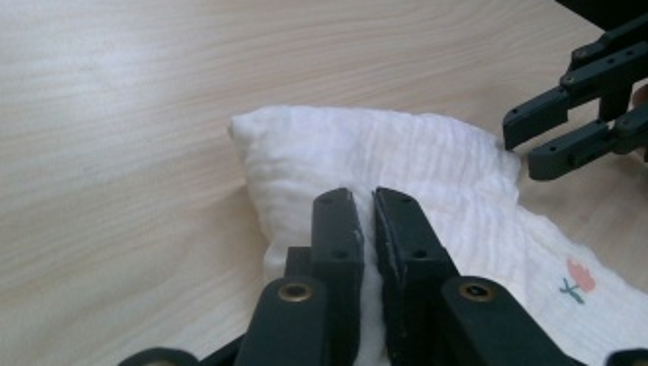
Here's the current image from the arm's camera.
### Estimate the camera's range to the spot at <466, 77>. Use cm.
33.4 centimeters

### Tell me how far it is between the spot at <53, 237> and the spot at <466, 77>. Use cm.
29.5 centimeters

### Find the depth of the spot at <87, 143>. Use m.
0.182 meters

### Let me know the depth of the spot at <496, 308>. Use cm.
6.5 centimeters

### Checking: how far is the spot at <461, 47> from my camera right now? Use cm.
37.1 centimeters

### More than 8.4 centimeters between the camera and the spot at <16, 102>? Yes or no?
yes

